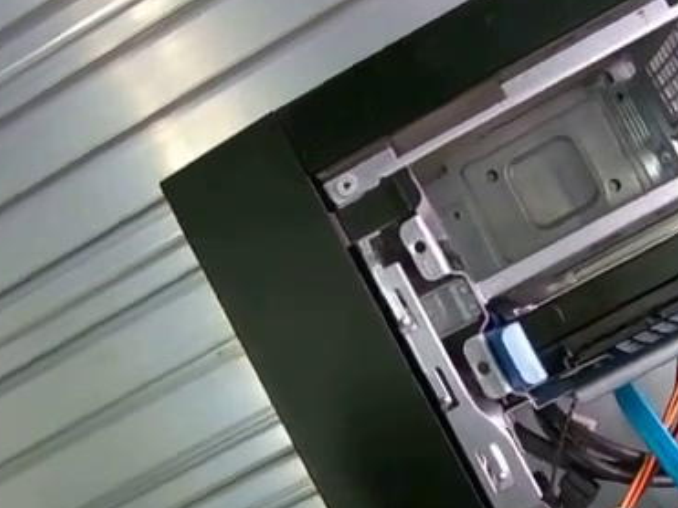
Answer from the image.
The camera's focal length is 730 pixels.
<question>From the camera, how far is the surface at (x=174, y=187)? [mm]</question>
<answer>188 mm.</answer>
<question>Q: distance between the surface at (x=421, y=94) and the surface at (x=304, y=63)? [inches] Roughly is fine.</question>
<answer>8 in.</answer>
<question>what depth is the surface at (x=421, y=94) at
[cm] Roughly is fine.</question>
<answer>18 cm.</answer>
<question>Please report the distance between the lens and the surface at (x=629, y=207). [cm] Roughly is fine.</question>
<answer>18 cm.</answer>
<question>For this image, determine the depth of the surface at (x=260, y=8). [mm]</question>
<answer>372 mm.</answer>
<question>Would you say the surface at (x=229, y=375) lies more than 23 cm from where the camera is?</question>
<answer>Yep.</answer>
